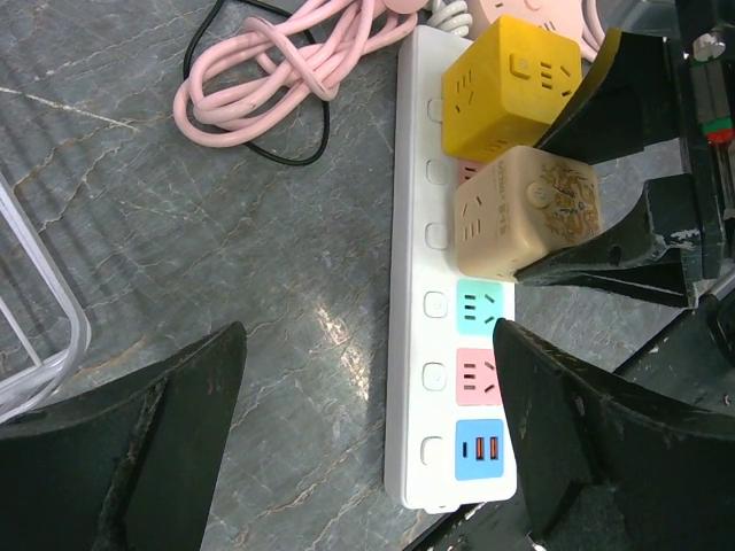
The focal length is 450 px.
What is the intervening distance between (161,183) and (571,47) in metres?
0.246

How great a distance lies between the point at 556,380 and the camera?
0.097m

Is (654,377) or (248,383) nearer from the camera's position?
(248,383)

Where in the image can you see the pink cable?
[288, 79]

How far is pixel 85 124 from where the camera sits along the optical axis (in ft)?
0.787

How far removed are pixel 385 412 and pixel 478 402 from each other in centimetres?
5.7

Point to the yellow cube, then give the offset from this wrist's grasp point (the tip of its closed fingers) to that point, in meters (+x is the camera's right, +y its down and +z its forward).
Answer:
(511,75), offset (0.075, -0.126, 0.088)

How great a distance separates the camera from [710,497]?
2.23 inches

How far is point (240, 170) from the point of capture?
26.7 centimetres

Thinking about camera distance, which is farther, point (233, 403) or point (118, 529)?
point (233, 403)

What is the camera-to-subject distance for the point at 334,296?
0.277 metres

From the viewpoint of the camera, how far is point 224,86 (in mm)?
271

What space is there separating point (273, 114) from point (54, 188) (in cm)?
12.1

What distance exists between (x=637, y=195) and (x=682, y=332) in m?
0.125

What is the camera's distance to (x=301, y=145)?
0.930ft

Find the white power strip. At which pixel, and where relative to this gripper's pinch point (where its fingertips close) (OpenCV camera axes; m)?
(414, 344), offset (0.025, 0.020, 0.110)

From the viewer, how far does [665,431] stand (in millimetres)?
62

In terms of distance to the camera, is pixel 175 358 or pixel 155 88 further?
pixel 155 88

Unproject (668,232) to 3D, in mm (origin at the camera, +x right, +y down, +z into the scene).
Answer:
(89, -14, 135)

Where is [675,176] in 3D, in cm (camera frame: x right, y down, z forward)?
(9.1, -3.1, 13.5)
